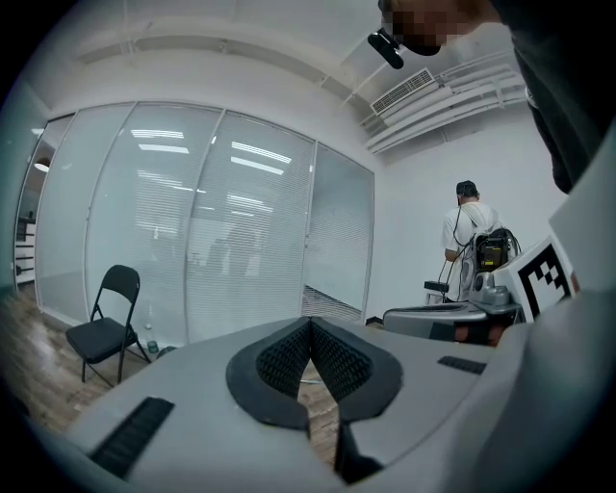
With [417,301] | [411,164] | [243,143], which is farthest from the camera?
[411,164]

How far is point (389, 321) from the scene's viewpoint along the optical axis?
14.5 centimetres

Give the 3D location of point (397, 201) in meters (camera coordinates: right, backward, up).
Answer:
(1.355, -1.998, 0.676)

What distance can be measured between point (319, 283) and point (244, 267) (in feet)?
2.680

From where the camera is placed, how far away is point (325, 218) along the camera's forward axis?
5.397 feet

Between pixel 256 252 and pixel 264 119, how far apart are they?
1.421 meters

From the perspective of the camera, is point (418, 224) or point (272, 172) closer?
point (272, 172)

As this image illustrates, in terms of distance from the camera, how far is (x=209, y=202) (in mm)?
1073

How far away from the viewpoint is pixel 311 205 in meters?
1.548

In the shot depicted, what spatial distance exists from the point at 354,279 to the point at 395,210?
1235mm

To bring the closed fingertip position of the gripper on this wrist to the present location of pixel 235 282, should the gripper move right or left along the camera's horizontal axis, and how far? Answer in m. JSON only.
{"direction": "left", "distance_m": 0.664}

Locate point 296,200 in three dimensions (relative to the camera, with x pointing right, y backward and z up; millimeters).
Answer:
(-128, -1473, 466)

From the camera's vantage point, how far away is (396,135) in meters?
1.632

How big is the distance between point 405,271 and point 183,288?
8.226ft

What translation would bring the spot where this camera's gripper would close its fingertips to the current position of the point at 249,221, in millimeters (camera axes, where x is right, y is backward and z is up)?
(-546, -1143, 267)

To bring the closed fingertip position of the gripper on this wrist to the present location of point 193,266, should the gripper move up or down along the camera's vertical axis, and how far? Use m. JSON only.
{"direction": "down", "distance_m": 0.120}

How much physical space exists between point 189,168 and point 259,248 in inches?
38.12

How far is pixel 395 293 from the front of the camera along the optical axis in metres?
1.857

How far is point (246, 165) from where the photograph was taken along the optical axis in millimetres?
1217

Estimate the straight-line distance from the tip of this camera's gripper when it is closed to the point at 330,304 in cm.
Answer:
174.0

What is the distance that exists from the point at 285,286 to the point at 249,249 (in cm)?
50.5

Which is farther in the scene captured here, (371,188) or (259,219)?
(371,188)

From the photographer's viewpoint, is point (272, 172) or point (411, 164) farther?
point (411, 164)

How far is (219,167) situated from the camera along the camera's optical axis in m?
1.096

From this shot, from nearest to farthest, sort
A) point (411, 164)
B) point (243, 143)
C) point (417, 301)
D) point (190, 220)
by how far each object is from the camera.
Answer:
point (190, 220) → point (243, 143) → point (417, 301) → point (411, 164)

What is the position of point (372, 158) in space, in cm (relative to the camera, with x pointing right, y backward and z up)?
(106.4, -210.4, 145.7)

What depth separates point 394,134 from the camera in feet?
5.404
